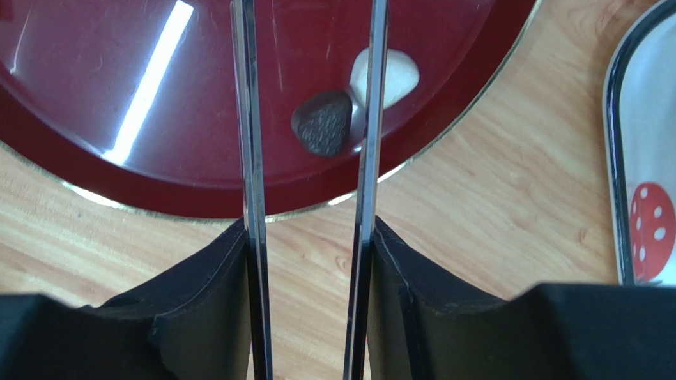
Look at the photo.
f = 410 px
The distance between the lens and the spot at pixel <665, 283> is 0.269 m.
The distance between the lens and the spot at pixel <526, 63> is 0.217 m.
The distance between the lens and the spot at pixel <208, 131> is 0.212 m.
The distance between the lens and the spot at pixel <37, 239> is 0.228 m.
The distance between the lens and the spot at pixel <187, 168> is 0.217 m.
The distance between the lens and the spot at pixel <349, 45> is 0.203 m.
